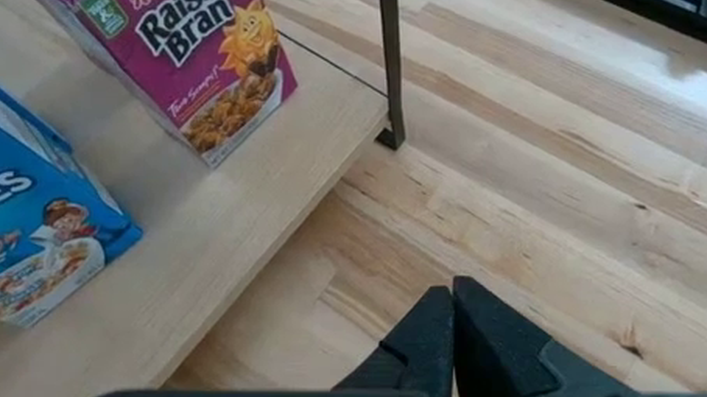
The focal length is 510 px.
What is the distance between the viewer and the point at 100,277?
279 millimetres

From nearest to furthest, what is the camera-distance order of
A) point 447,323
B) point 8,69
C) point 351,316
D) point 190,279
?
point 447,323 < point 190,279 < point 351,316 < point 8,69

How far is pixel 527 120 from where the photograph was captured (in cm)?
33.8

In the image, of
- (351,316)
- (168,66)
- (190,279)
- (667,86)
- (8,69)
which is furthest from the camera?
(8,69)

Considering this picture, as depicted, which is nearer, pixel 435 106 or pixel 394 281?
pixel 394 281

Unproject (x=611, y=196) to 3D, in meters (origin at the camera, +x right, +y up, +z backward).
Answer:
(0.163, 0.001, -0.307)

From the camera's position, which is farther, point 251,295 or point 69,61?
point 69,61

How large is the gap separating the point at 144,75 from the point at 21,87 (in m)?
0.24

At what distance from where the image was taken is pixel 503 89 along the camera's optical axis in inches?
13.81

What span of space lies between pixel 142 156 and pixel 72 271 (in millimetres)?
78

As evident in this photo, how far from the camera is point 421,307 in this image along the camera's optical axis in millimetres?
87

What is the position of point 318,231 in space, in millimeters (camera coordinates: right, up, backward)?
(-21, -21, -324)

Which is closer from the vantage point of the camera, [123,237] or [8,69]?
[123,237]

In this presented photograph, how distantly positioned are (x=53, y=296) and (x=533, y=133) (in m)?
0.29

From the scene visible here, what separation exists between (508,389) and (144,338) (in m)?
0.24

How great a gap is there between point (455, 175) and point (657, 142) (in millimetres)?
137

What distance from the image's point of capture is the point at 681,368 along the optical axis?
0.26 m

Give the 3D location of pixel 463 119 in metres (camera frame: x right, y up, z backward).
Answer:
(0.076, 0.054, -0.345)

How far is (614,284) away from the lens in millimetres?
284

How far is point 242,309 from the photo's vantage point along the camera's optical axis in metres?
0.31

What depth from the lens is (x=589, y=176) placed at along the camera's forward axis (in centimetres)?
31.4

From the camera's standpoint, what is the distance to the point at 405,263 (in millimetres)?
307

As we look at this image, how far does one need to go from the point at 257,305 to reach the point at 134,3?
6.93 inches
